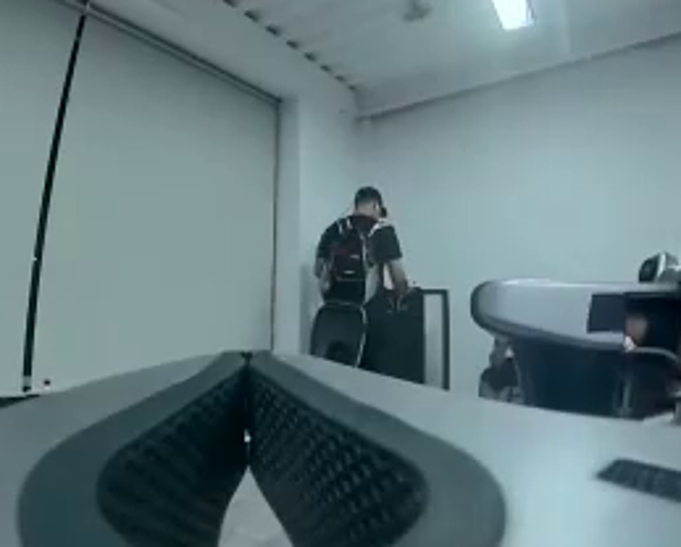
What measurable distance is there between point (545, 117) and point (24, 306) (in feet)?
12.09

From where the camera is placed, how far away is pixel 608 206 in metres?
2.79

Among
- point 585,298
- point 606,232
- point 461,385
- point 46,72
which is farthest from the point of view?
point 461,385

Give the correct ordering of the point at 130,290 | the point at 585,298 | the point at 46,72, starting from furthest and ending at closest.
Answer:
the point at 130,290
the point at 46,72
the point at 585,298

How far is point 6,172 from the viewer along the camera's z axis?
133.2 centimetres

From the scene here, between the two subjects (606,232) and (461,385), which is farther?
(461,385)

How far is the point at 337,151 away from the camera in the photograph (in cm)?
339.3

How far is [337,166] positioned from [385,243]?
1.19 metres

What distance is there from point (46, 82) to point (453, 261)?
3130mm

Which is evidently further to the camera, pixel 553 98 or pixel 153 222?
pixel 553 98

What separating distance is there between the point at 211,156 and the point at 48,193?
44.29 inches

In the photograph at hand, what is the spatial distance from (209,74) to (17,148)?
1.45 m

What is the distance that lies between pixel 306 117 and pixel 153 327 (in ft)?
6.48

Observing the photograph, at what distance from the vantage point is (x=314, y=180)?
3.08 metres

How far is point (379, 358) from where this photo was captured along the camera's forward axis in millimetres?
2747

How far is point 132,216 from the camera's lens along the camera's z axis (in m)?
1.93

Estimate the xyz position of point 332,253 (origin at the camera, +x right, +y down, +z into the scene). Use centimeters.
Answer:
(-4.6, -11.7, 247.6)

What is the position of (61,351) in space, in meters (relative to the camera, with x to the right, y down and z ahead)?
(-1.273, 0.440, 1.629)

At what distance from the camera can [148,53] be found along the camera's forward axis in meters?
1.93

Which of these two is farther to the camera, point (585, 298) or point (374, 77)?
point (374, 77)

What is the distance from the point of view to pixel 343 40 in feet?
8.97

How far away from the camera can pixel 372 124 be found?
367.8cm

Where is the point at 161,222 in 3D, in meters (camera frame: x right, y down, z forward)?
(-1.008, -0.261, 2.101)
